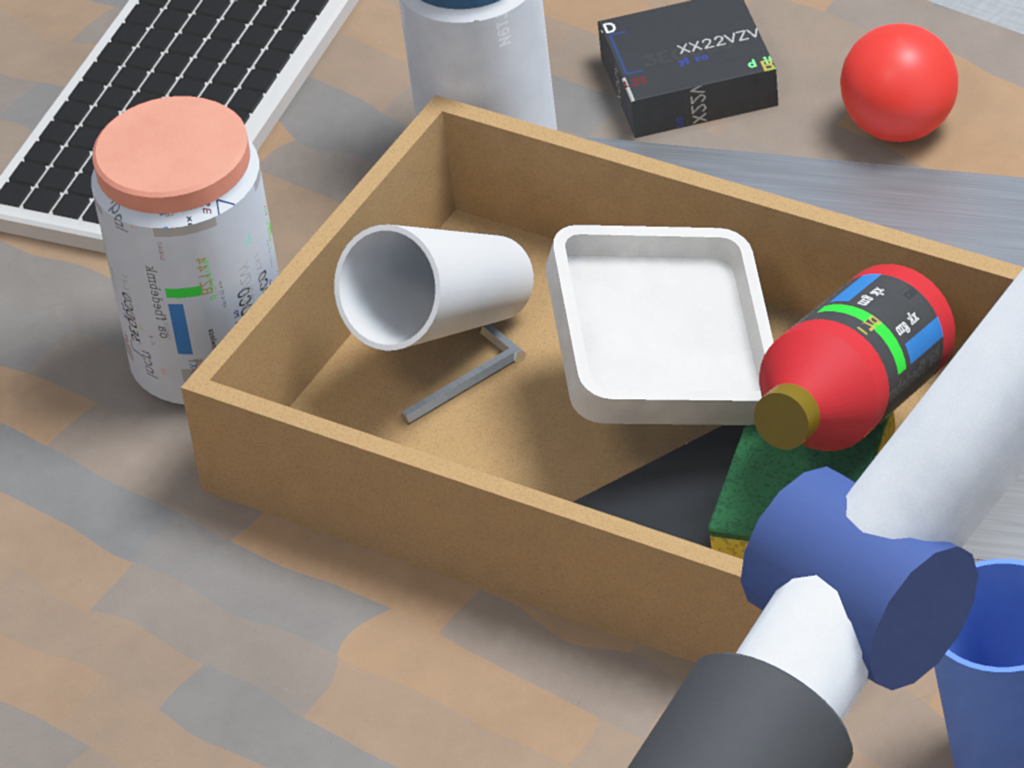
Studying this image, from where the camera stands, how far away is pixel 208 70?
2.428 meters

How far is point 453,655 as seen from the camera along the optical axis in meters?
2.087

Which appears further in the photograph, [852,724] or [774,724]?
[852,724]

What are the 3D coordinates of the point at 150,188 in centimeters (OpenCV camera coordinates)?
(-18.7, -10.1, 214.0)

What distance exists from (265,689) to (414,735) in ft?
0.279

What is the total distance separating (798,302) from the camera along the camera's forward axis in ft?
7.342

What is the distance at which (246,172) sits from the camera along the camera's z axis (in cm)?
216.7

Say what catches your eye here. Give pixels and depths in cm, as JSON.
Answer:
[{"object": "box", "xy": [687, 64], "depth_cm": 237.1}, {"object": "bottle", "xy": [853, 360], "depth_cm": 204.6}]

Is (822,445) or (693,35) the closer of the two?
(822,445)

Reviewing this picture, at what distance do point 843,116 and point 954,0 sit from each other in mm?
1378

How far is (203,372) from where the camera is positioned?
84.56 inches

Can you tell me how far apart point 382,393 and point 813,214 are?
0.825ft

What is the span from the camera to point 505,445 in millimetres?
2191

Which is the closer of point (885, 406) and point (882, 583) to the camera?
point (882, 583)

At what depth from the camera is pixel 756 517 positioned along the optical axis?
6.869 feet

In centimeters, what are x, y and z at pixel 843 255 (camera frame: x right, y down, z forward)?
(17.6, -6.8, 219.6)

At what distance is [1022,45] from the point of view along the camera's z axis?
7.876 feet

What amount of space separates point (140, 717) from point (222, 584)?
97 millimetres
